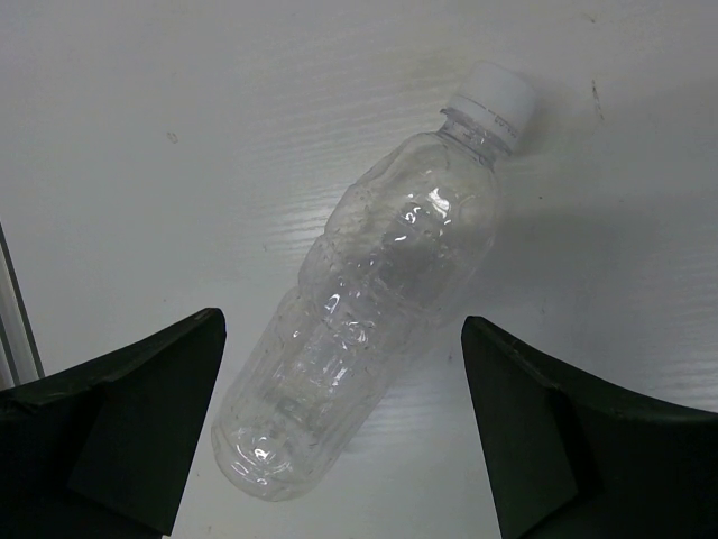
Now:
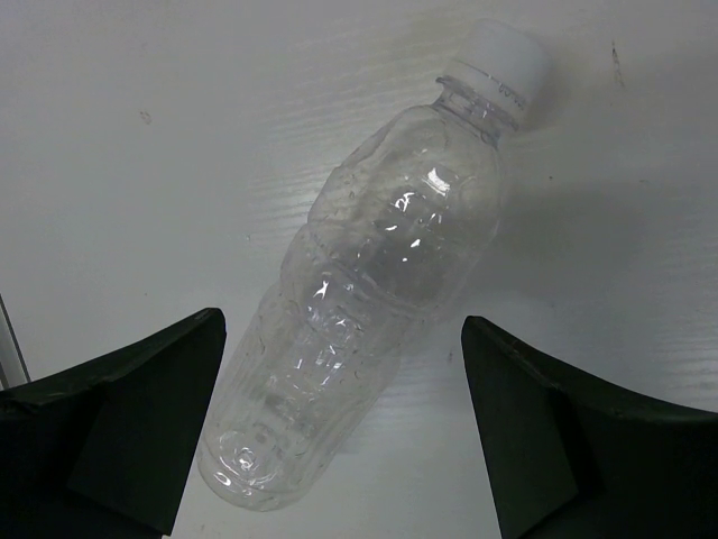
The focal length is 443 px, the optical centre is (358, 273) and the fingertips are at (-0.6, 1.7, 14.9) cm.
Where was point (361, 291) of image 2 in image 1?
[373, 293]
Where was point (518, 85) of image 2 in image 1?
[511, 117]
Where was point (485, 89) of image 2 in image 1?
[482, 119]
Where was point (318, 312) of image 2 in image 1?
[333, 312]
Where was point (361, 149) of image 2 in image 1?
[374, 170]
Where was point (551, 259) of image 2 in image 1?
[541, 269]
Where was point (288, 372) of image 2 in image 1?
[304, 367]
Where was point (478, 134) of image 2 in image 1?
[477, 158]
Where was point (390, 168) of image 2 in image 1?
[398, 187]
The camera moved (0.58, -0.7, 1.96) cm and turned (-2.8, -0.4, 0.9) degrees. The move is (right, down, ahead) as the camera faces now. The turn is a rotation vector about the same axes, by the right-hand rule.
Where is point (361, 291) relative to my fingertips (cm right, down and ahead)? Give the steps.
Match in image 1: (373, 293)
Lens distortion: small
Without the rotation = (373, 293) rotated by (2.8, 0.4, -0.9) degrees = (376, 271)
Parallax in y = 271 − 291 = -20 px
Pixels from centre = 271 − 273 = -2 px
Depth = (focal length × move down − pixels from centre × move ahead) ÷ parallax = (443 × (-0.7) − (-2) × 1.96) ÷ (-20) = (-310.1 − (-3.92)) ÷ (-20) = -306.18 ÷ (-20) = 15.3 cm
Right of the camera = (x − centre x) × depth ÷ focal length = (361 − 358) × 15.3 ÷ 443 = 0.1 cm
Down from the camera = (y − centre y) × depth ÷ focal length = (291 − 273) × 15.3 ÷ 443 = 0.6 cm
From the fingertips = (right, down, depth) − fingertips = (0.1, 0.6, 15.3) − (-0.6, 1.7, 14.9) = (0.7, -1.1, 0.4) cm
Between the fingers? maybe
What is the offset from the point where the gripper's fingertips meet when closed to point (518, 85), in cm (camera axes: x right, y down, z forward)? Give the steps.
Match in image 1: (511, 117)
Lens distortion: small
Without the rotation = (511, 117) rotated by (2.8, 0.4, -0.9) degrees = (515, 89)
Parallax in y = 89 − 85 = 4 px, too small to triangulate
Depth ≈ 13.6 cm
Right of the camera = (x − centre x) × depth ÷ focal length = (518 − 358) × 13.6 ÷ 443 = 4.9 cm
Down from the camera = (y − centre y) × depth ÷ focal length = (85 − 273) × 13.6 ÷ 443 = -5.8 cm
From the fingertips = (right, down, depth) − fingertips = (4.9, -5.8, 13.6) − (-0.6, 1.7, 14.9) = (5.5, -7.5, -1.3) cm
Between the fingers? no
